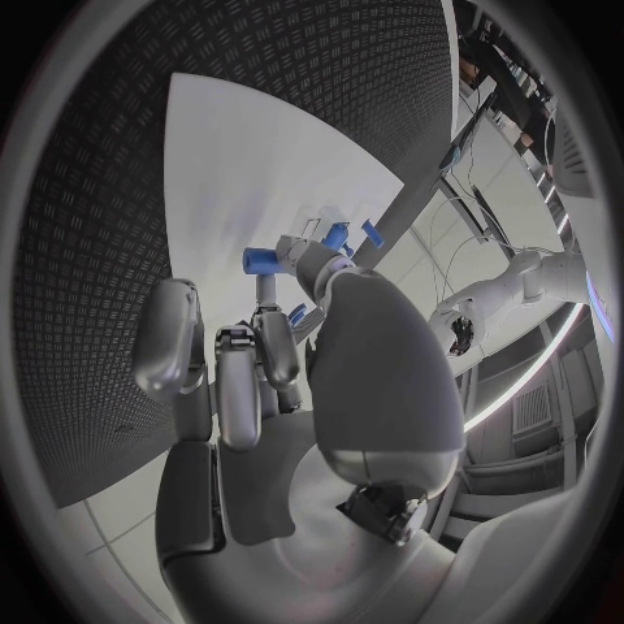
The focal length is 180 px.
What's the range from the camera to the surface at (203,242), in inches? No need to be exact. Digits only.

4

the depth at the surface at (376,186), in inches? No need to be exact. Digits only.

9

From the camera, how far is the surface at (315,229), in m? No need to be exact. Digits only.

0.17

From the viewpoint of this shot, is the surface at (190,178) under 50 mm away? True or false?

false

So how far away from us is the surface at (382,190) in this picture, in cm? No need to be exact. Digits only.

24

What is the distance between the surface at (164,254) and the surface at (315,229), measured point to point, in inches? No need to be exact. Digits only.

5

